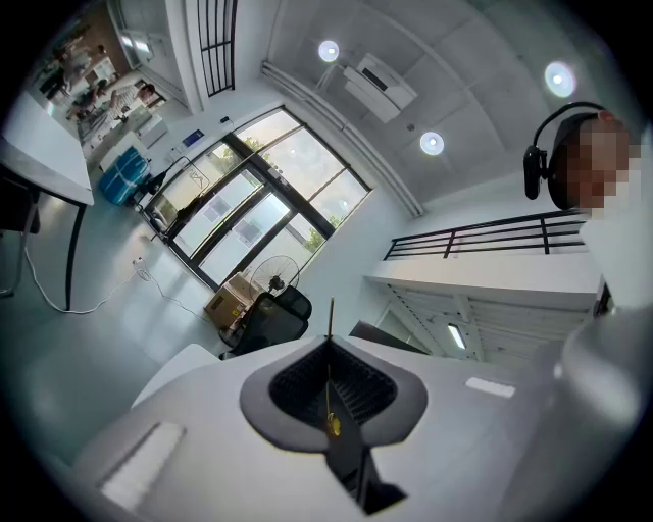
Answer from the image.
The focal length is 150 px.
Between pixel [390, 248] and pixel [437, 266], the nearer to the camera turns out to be pixel [437, 266].
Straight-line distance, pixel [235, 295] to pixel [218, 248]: 1.3 m.
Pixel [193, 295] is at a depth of 1.9 m.
